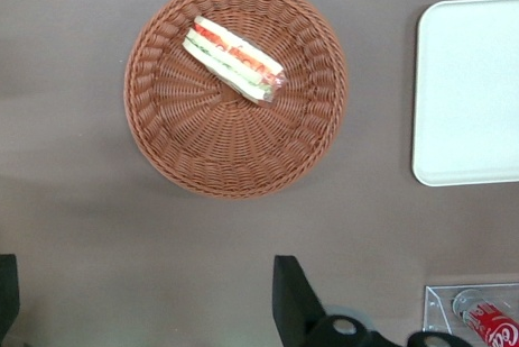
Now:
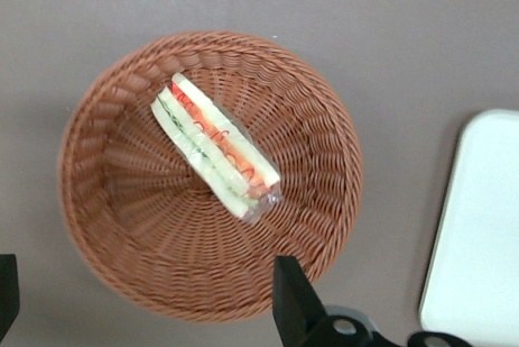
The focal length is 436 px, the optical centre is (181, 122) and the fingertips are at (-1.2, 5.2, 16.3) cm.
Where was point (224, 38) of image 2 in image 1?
out of view
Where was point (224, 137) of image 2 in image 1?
[239, 50]
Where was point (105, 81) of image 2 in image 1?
[148, 30]
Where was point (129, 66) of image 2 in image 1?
[163, 16]
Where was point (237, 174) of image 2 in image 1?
[252, 72]
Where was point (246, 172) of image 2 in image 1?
[259, 68]
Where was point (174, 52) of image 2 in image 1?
[192, 0]
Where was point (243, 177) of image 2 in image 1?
[258, 72]
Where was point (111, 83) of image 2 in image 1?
[152, 31]
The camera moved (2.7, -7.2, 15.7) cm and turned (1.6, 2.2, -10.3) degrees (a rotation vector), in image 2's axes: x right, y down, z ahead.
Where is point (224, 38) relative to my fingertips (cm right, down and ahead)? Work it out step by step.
In image 1: out of view, so can't triangulate
Depth by eye ≈ 39.0 cm
Right of the camera = (x − centre x) × depth / focal length = (224 − 181) × 39.0 / 436 = 3.8 cm
Down from the camera = (y − centre y) × depth / focal length = (38 − 122) × 39.0 / 436 = -7.5 cm
Offset = (right, down, depth) − fingertips = (3.8, -7.5, 39.0) − (-1.2, 5.2, 16.3) = (5.0, -12.7, 22.7) cm
Would closing now pinch that exact spot? no
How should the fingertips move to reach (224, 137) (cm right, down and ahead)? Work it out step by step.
In image 1: (239, 50)
Lens distortion: small
Corrected for the turn = (239, 50) rotated by (-1.6, -2.2, 10.3) degrees = (233, 73)
Disparity in y = 73 − 137 = -64 px
Pixels from centre = 73 − 122 = -49 px
Depth = (focal length × move down − pixels from centre × move ahead) / disparity = (436 × (-7.2) − (-49) × 15.7) / (-64) = (-3139.2 − (-769.3)) / (-64) = -2369.9 / (-64) = 37.0 cm
Right of the camera = (x − centre x) × depth / focal length = (224 − 181) × 37.0 / 436 = 3.6 cm
Down from the camera = (y − centre y) × depth / focal length = (137 − 122) × 37.0 / 436 = 1.3 cm
Offset = (right, down, depth) − fingertips = (3.6, 1.3, 37.0) − (-1.2, 5.2, 16.3) = (4.8, -3.9, 20.7) cm
Would closing now pinch that exact spot? no
